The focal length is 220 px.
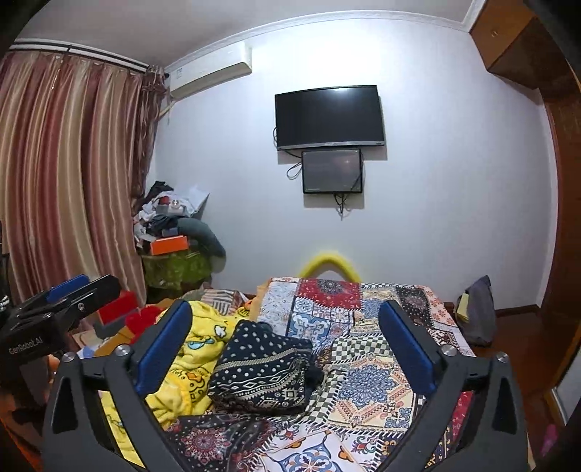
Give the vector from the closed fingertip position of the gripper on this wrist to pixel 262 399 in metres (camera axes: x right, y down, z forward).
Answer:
(-0.040, 0.267, 0.218)

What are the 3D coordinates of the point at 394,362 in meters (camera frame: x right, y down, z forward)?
(0.272, 0.299, 0.436)

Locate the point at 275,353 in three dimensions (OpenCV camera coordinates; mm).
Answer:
(-17, 269, 485)

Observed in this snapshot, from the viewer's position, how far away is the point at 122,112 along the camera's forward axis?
1.394 m

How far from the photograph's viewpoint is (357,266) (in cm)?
150.8

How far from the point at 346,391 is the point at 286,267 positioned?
1.324m

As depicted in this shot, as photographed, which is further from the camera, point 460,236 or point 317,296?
point 460,236

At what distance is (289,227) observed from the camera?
1619mm

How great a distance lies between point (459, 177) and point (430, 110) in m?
0.506

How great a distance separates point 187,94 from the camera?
170.6 cm

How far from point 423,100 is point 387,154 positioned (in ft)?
1.739

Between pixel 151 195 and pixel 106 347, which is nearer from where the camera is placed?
pixel 106 347

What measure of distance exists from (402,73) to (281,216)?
1441mm

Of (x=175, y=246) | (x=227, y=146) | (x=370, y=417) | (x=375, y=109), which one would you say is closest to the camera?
(x=370, y=417)

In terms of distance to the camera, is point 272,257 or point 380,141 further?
point 272,257

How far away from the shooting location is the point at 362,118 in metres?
1.231

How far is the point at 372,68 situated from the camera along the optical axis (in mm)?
1166

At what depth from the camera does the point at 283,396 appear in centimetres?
35.6

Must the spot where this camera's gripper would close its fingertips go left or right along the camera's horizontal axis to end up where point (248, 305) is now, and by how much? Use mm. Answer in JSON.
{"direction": "left", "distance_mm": 121}

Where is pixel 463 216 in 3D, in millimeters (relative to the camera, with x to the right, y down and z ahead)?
(1256, -164, 1172)

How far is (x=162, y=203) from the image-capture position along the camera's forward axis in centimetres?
161.4

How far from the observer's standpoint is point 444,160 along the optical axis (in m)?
1.150

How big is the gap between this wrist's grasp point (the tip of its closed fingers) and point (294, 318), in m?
0.597

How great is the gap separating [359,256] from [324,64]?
1.466 m

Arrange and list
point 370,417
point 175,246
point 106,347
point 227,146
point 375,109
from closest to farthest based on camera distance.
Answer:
1. point 370,417
2. point 106,347
3. point 375,109
4. point 175,246
5. point 227,146

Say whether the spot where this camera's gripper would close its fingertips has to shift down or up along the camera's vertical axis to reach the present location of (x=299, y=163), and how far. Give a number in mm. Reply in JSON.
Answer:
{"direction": "up", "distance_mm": 575}

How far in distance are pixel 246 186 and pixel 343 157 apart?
0.762m
